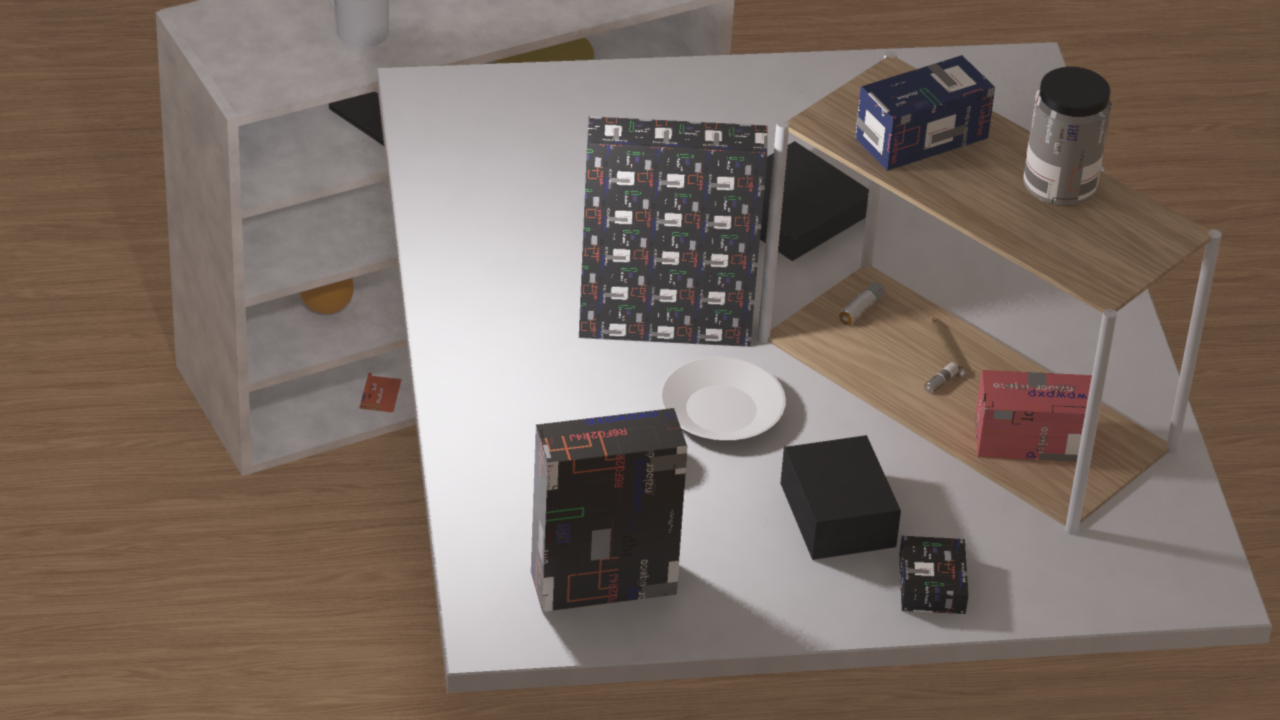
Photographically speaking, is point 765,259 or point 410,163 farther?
point 410,163

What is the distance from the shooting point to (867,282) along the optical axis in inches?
163.63

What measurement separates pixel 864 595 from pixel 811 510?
4.32 inches

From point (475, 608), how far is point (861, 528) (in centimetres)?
43.5

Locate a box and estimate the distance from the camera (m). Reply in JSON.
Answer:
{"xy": [924, 112], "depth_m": 3.782}

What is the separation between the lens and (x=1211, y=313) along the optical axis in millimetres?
5628

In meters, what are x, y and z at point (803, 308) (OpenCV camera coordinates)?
(0.196, -0.062, 4.114)

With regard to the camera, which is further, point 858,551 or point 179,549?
point 179,549

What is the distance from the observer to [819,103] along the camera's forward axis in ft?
12.795

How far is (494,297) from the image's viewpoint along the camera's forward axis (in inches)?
161.95

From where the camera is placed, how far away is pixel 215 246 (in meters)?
5.018

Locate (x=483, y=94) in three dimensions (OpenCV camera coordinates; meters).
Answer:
(-0.201, -0.342, 4.418)

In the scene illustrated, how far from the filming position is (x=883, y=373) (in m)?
4.031

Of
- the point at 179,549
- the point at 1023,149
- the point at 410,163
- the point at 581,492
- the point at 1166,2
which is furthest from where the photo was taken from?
the point at 1166,2

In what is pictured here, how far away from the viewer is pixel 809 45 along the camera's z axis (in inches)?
241.82

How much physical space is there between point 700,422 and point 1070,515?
44.1 centimetres

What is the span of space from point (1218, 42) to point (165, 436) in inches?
83.27

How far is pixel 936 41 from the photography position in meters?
6.169
